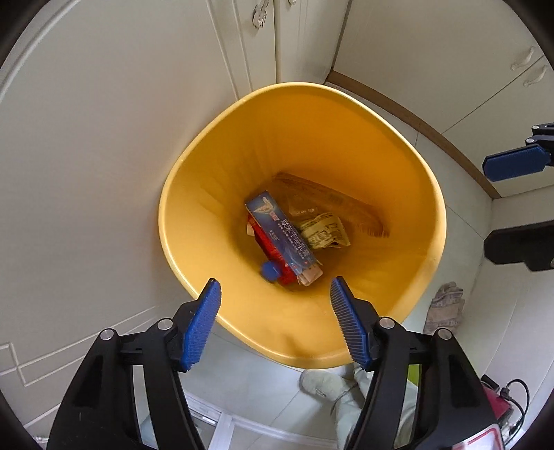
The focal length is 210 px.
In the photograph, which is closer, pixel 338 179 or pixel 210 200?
pixel 210 200

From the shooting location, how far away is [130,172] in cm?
11.0

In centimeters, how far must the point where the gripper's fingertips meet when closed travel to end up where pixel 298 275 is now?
19.0

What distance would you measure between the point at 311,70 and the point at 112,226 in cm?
47.2

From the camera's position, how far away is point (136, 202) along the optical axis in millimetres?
130

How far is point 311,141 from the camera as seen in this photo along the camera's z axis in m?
0.234

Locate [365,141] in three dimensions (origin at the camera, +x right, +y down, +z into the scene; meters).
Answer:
(0.089, -0.085, 0.185)

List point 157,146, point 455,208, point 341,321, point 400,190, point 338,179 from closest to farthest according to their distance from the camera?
1. point 341,321
2. point 157,146
3. point 400,190
4. point 338,179
5. point 455,208

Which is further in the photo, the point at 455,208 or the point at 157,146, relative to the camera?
the point at 455,208

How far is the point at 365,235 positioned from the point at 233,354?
0.593 meters

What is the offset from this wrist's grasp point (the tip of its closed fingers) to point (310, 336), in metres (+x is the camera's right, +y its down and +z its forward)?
(0.031, 0.065, 0.044)

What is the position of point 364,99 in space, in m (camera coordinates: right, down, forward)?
(0.339, -0.492, 0.658)

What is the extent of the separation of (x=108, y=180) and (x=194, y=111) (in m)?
0.084

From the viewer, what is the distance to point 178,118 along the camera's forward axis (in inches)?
5.03

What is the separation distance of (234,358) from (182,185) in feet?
2.155

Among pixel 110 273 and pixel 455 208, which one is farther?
pixel 455 208

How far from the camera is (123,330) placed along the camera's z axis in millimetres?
168

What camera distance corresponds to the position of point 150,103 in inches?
3.69

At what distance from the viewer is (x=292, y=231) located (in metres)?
0.319

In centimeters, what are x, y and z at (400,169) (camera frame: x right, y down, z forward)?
(12.0, -5.6, 17.4)

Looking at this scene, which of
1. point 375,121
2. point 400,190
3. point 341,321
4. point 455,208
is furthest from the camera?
point 455,208

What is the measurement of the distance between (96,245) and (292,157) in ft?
0.804

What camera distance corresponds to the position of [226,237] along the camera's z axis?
0.965 ft

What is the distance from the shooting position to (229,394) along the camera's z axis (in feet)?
1.976

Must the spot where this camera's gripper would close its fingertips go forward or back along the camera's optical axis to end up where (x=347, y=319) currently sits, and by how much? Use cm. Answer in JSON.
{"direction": "back", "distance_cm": 4.4}

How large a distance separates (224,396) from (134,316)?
682 millimetres

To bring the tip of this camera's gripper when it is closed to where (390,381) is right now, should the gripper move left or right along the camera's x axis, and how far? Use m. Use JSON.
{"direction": "right", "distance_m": 0.034}
